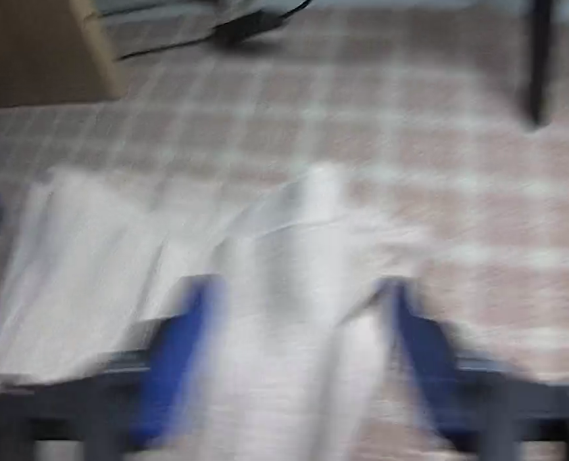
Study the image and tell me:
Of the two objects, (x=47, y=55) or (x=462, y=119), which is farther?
(x=47, y=55)

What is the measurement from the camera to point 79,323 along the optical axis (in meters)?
0.236

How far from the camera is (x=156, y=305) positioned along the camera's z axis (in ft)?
0.751

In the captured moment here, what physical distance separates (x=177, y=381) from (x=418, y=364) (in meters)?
0.052

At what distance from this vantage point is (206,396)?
0.653 feet

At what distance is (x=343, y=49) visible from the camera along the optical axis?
281 mm

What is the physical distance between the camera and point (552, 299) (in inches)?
6.82

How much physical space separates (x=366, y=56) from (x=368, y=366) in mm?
214

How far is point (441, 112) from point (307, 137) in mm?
89

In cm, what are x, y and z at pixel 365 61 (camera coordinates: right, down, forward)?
(5.9, -12.2, 27.1)

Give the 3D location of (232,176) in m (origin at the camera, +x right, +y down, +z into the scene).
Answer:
(-0.033, -0.034, 0.255)

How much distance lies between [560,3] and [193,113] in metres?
0.332

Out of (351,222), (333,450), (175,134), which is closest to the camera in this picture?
(333,450)

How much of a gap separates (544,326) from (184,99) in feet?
0.956

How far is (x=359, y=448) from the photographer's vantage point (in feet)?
0.559

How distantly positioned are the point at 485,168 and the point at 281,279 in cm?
13.4

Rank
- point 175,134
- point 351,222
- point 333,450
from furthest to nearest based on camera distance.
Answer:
1. point 175,134
2. point 351,222
3. point 333,450

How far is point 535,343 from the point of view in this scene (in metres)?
0.168

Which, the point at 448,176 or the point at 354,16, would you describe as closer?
the point at 448,176

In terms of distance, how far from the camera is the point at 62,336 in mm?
234

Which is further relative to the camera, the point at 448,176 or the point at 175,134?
the point at 175,134

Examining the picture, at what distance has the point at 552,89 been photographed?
222 mm

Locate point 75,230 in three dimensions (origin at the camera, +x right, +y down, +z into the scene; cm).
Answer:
(-15.1, 0.4, 26.5)
